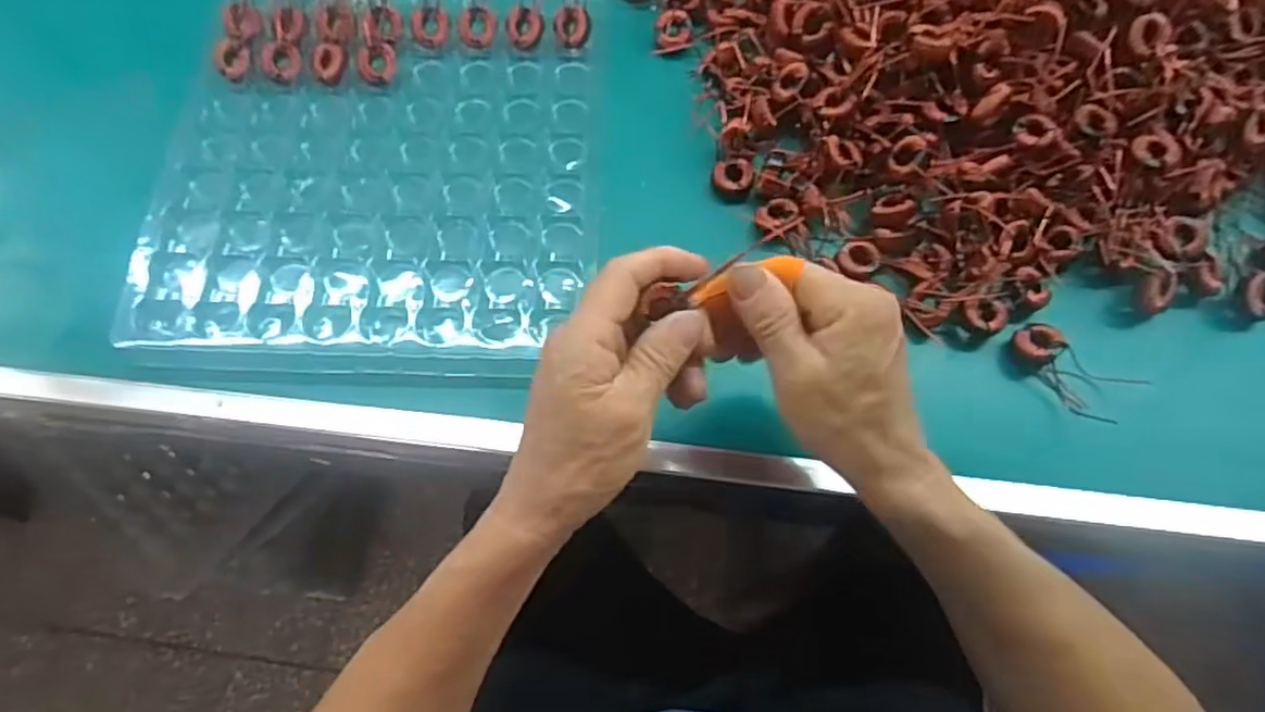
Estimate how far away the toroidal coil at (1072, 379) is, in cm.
40.0
